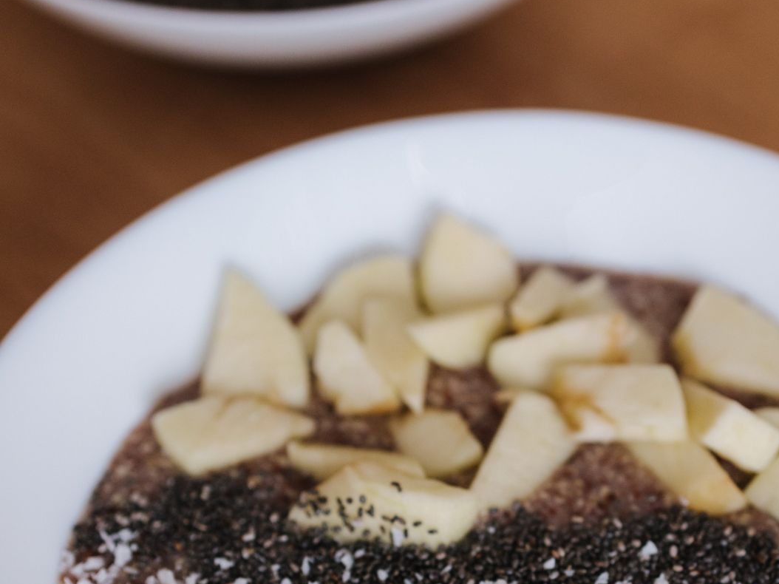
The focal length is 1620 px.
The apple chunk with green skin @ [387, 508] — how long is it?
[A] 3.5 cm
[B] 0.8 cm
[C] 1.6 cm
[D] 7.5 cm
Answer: A
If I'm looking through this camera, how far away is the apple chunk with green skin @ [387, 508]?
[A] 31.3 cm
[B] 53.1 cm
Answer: A
